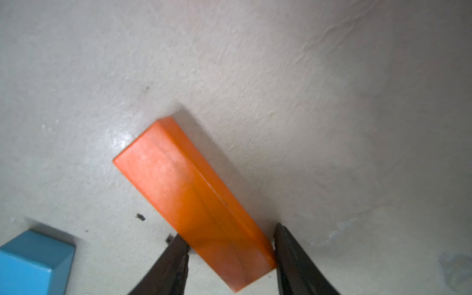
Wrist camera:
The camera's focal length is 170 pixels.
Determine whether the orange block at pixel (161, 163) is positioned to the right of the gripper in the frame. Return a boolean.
False
